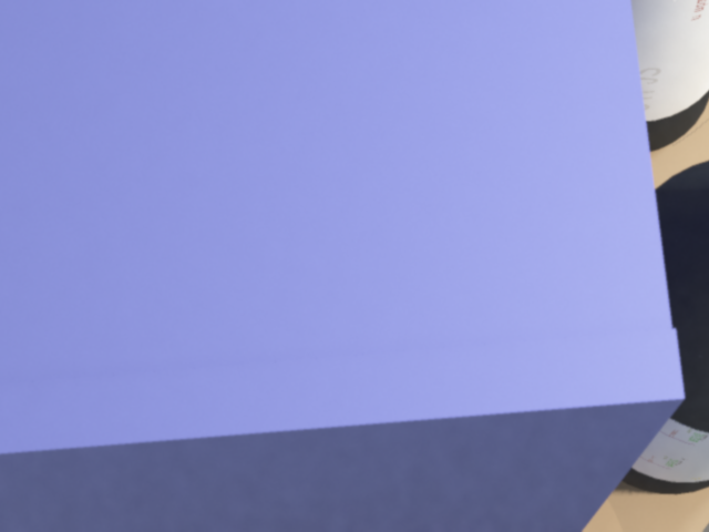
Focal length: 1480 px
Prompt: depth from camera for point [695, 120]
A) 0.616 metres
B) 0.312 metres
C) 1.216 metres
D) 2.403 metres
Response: A) 0.616 metres

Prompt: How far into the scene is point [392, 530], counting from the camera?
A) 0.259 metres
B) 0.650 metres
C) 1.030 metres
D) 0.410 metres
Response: D) 0.410 metres

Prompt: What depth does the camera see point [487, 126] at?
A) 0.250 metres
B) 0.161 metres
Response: A) 0.250 metres

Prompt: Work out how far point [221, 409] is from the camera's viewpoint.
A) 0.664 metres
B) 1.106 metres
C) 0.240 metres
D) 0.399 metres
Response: C) 0.240 metres

